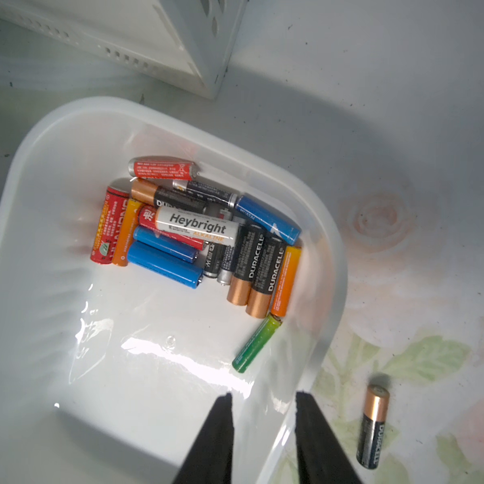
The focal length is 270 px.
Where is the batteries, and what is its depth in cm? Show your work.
Position in the image: (198, 235)
Edges: (155, 216), (236, 235)
Span in the image = sqrt((236 - 155)**2 + (235 - 216)**2) = 83 px
True span ~ 4.9 cm
Distance = focal length * true span / span in the image = 270 * 4.9 / 83 = 15.9 cm
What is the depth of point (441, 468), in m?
0.186
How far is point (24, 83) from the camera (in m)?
0.196
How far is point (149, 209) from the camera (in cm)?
17.7
